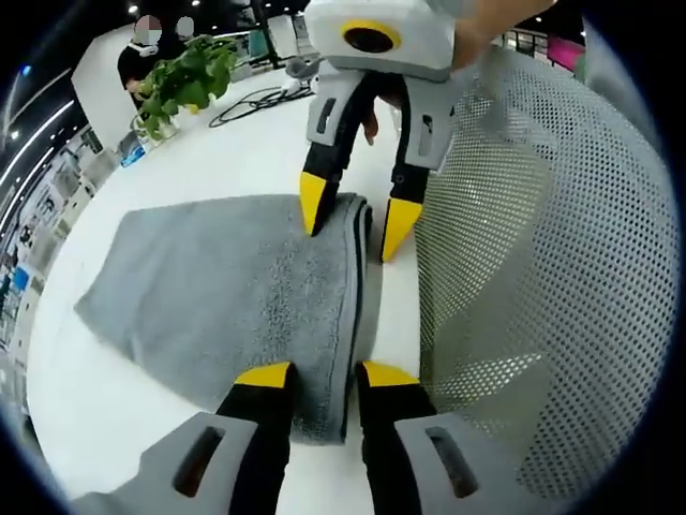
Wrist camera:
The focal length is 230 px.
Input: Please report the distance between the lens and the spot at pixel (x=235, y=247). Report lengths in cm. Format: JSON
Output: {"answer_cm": 17.6}
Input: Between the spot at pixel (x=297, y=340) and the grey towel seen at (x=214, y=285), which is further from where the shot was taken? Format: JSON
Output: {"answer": "grey towel seen at (x=214, y=285)"}
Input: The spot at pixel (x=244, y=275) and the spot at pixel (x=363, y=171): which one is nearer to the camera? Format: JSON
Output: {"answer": "spot at pixel (x=244, y=275)"}
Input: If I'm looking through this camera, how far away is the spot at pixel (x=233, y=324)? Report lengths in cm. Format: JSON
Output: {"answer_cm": 13.6}
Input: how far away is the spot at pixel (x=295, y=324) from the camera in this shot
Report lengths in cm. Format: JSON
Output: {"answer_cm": 13.4}
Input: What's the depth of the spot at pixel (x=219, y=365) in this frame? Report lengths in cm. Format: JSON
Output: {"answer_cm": 11.8}
